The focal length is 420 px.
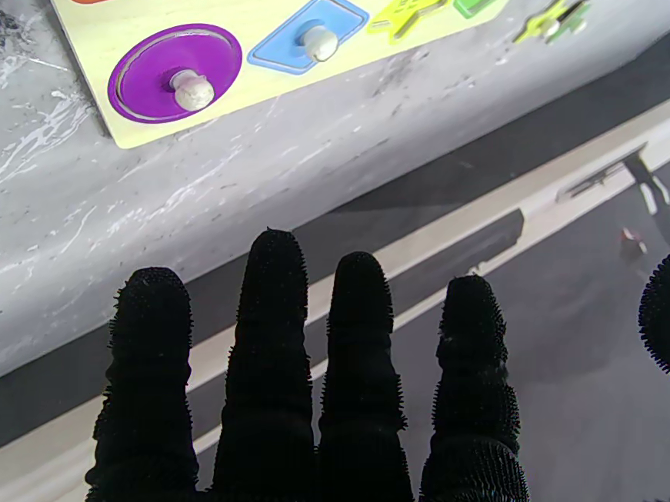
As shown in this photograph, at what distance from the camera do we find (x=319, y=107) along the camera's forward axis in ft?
0.816

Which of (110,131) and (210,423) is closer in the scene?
(110,131)

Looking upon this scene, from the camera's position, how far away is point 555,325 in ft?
2.002

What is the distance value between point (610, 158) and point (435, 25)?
622 mm

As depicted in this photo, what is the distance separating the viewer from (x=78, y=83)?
0.454 ft

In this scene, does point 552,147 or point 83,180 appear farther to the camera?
point 552,147

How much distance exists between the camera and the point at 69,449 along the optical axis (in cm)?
40.2

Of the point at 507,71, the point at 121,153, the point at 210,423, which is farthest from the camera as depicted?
the point at 210,423

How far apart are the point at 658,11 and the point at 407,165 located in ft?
1.183

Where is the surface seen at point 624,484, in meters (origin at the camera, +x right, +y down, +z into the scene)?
(0.426, 0.344, 0.590)

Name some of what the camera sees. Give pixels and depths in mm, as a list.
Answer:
- blue diamond (321, 33): 167 mm
- purple circle (171, 68): 148 mm

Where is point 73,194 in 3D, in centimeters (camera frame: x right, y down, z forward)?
(-11.9, -2.6, 19.7)

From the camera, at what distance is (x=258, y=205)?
360 mm

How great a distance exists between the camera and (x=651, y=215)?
2.284 feet

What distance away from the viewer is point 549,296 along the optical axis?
24.21 inches

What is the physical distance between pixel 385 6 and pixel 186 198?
0.528ft

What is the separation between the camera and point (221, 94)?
0.176 m

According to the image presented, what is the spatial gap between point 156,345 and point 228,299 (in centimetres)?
40.2
